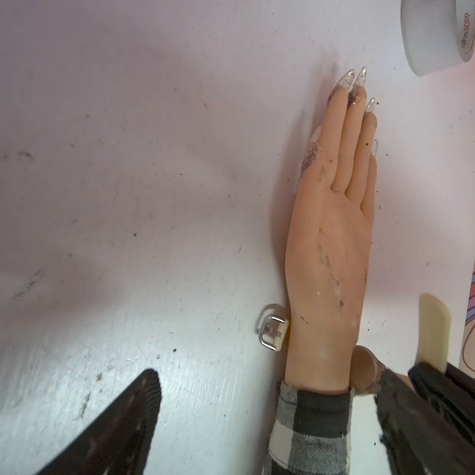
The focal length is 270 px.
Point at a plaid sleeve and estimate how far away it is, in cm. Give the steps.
Pixel: (309, 444)
Opposite edges: (273, 428), (349, 437)
Span in the image = √((349 - 273)² + (437 - 428)²) = 77 px
Physical span ≈ 4.9 cm
Distance from the camera = focal length · physical span / span in the image = 270 · 4.9 / 77 = 17.2 cm
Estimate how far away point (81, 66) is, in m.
0.102
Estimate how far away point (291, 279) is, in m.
0.173
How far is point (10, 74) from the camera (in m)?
0.089
